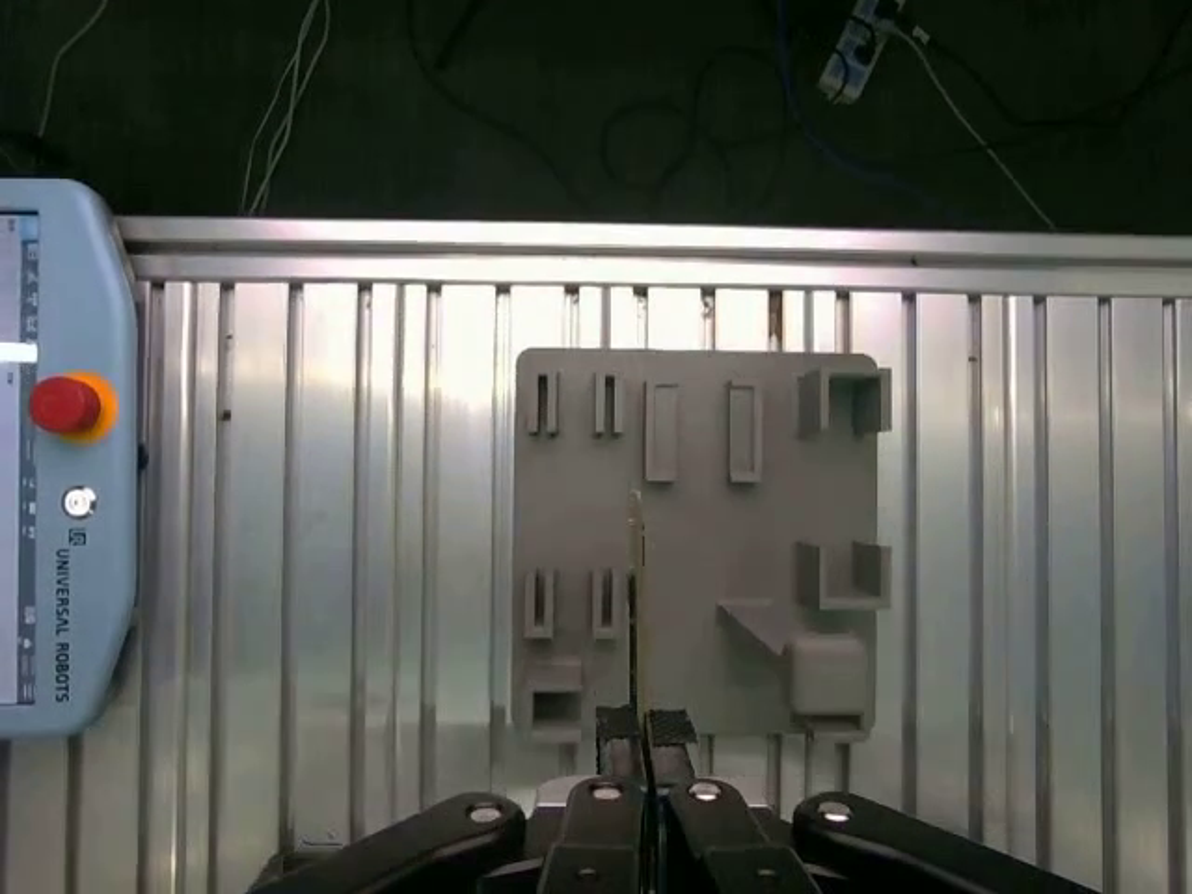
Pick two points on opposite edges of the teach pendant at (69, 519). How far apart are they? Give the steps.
True span ≈ 29.2 cm
Edge pixels: (69, 181), (69, 732)
Span in pixels = 732 - 181 = 551 px
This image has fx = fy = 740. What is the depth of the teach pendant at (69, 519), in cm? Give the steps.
Depth = focal length * true span / span in pixels = 740 * 29.2 / 551 = 39.2 cm
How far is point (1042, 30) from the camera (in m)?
1.303
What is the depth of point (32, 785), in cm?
40.9
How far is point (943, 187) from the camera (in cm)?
129.3
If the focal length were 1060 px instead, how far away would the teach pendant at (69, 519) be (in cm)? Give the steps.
Depth = focal length * true span / span in pixels = 1060 * 29.2 / 551 = 56.2 cm
